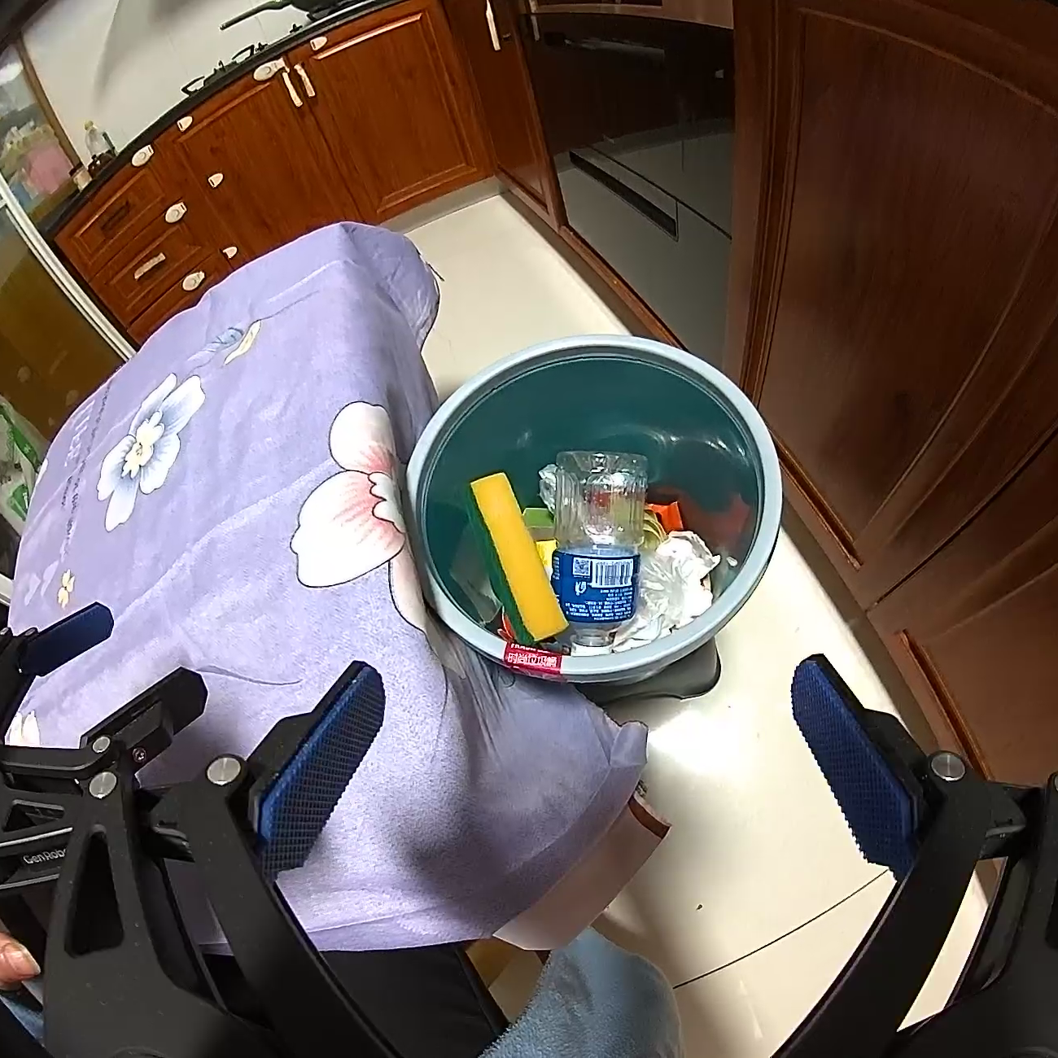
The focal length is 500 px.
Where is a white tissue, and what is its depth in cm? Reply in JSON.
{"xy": [675, 592], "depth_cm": 37.6}
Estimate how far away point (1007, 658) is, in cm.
32.3
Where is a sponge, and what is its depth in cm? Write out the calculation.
Pixel: (516, 570)
Edge pixels: (479, 478), (543, 639)
Span in the image = √((543 − 479)² + (639 − 478)²) = 173 px
Actual span ≈ 11.1 cm
Depth = focal length × actual span ÷ span in the image = 500 × 11.1 ÷ 173 = 32.1 cm
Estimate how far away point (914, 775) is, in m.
0.062
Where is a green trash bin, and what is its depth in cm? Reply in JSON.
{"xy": [593, 391], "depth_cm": 37.6}
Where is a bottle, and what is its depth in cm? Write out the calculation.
Pixel: (597, 487)
Edge pixels: (556, 548), (639, 551)
Span in the image = √((639 − 556)² + (551 − 548)²) = 83 px
Actual span ≈ 5.8 cm
Depth = focal length × actual span ÷ span in the image = 500 × 5.8 ÷ 83 = 34.9 cm
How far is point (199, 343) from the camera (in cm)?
36.6
